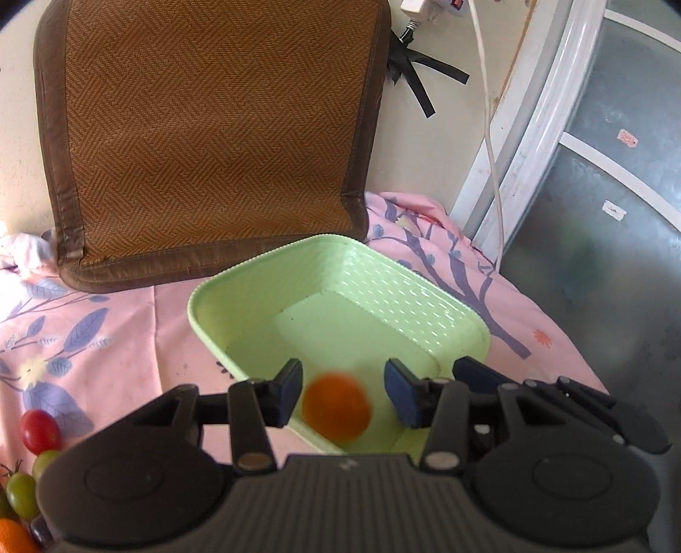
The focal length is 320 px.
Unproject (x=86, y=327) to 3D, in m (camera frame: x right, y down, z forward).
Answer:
(-0.206, 0.027, 0.185)

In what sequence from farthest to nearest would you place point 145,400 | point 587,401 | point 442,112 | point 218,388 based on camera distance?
point 442,112
point 218,388
point 145,400
point 587,401

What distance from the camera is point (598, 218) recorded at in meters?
0.367

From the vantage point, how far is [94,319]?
0.195 m

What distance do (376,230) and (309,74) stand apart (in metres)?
0.216

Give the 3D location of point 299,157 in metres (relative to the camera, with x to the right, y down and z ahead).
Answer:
(-0.055, -0.154, 0.335)

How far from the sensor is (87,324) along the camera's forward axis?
188mm

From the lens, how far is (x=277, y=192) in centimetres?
35.6

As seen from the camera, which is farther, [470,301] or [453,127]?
[453,127]

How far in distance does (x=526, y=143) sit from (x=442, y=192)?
0.607 feet

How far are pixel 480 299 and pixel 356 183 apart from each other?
218 mm

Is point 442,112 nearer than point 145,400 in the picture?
No

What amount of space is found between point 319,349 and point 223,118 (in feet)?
0.786

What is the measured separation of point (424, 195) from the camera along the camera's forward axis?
1.703 ft

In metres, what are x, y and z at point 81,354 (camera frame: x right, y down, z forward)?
(-0.193, 0.044, 0.166)

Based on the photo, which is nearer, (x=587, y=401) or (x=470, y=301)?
(x=587, y=401)

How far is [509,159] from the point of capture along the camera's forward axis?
48.3cm

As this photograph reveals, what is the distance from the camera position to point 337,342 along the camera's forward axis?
253 mm

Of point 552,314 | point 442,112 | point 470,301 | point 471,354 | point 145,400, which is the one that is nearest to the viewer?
point 145,400

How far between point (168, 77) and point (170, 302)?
0.209 meters

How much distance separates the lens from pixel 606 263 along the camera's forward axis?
371 millimetres

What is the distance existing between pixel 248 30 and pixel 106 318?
0.285m

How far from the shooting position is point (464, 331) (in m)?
0.244
